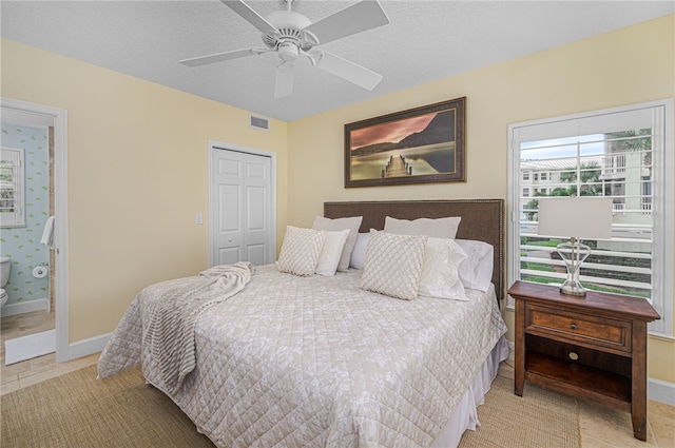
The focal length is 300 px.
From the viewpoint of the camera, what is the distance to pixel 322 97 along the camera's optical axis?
11.3 feet

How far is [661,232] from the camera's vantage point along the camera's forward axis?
2025 millimetres

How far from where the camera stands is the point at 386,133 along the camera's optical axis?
11.1 feet

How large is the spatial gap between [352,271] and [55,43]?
3023mm

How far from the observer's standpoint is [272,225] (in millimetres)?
4375

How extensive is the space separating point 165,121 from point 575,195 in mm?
3819

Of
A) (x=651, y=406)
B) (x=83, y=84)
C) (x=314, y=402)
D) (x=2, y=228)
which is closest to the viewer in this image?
(x=314, y=402)

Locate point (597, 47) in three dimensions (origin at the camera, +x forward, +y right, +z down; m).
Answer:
(2.22, 1.91, -1.29)

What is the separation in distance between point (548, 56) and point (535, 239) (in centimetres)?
147

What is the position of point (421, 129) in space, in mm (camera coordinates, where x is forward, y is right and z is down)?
(3084, 853, -966)

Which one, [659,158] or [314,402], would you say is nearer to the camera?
[314,402]

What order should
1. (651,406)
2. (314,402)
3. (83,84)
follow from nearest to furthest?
(314,402), (651,406), (83,84)

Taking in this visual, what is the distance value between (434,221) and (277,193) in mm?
2505

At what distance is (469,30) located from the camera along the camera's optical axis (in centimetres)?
216

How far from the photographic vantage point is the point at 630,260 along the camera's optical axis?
2.13m

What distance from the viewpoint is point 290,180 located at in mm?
4469

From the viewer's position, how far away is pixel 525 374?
208cm

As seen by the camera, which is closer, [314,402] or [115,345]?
[314,402]

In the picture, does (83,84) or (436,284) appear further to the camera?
(83,84)

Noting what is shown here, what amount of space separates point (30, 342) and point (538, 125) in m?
5.05

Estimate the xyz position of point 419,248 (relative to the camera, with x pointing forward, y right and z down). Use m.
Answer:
(2.09, 0.56, 0.17)

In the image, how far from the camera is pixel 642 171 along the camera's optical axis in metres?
2.09

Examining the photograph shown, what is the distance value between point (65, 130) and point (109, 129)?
313mm
